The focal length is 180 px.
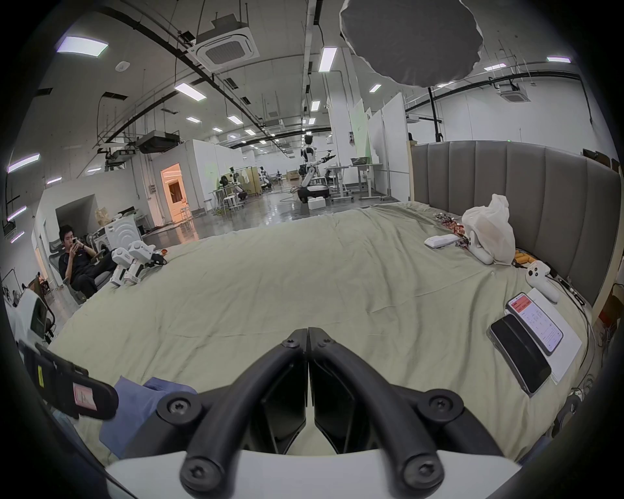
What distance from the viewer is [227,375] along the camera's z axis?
23.2cm

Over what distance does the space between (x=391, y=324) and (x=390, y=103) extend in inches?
127.55

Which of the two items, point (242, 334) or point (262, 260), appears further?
point (262, 260)

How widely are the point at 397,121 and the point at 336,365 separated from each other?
10.178 ft

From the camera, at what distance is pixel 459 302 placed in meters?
0.284

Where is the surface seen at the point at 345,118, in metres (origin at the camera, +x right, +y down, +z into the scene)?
(1.041, -4.080, 4.750)

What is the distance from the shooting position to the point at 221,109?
5118 mm

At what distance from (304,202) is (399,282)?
3811 millimetres

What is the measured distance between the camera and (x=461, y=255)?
422 mm

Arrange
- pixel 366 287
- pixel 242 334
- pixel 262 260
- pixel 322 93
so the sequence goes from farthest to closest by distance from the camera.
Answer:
pixel 322 93
pixel 262 260
pixel 366 287
pixel 242 334

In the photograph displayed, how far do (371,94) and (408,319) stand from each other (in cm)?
782.1

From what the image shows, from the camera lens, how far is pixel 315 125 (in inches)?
241.44

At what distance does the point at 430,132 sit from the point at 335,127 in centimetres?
488.4

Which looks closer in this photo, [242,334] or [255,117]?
[242,334]

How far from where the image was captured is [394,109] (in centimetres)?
208.8

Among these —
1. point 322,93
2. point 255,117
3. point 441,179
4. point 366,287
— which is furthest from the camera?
point 255,117

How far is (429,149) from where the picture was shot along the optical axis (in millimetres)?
735

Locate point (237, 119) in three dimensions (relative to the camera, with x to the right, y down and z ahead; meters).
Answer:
(-2.871, -5.002, 5.548)

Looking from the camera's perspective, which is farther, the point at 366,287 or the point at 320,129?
the point at 320,129

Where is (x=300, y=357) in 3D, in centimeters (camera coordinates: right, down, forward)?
(-0.6, 5.1, 7.8)

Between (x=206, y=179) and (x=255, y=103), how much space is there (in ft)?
11.946

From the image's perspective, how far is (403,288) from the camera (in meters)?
0.364

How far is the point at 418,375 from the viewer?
0.625 ft
